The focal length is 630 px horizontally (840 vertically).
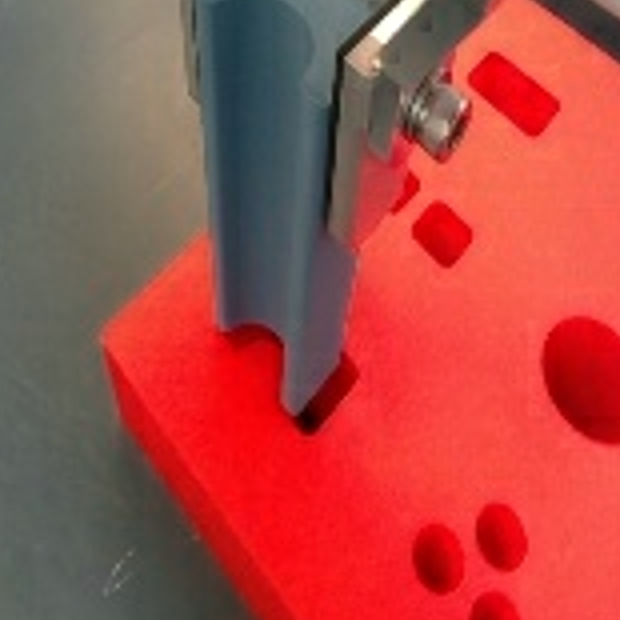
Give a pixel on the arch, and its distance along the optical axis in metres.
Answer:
(258, 166), 0.157 metres

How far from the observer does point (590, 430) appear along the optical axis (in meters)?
0.25

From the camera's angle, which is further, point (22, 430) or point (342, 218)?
point (22, 430)

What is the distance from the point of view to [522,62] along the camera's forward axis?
0.910 feet

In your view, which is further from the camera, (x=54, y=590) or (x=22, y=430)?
(x=22, y=430)

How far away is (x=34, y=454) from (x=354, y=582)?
0.13m

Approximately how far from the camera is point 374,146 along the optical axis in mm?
114

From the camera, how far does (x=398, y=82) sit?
0.10m

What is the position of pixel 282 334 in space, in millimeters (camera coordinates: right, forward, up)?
(-9, 197, -5)

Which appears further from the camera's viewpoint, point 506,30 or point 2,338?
point 506,30

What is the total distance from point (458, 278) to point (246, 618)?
117 mm

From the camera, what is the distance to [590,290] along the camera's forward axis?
9.16 inches

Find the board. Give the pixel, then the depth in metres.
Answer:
(558, 606), 0.187 metres

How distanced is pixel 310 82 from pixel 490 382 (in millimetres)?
124

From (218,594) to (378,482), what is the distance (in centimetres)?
7.1

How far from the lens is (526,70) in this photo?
0.28 metres

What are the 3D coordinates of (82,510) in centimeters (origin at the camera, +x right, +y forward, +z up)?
(-8.5, 23.0, -5.6)

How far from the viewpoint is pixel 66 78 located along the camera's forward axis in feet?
1.03

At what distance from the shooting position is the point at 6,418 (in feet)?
0.79
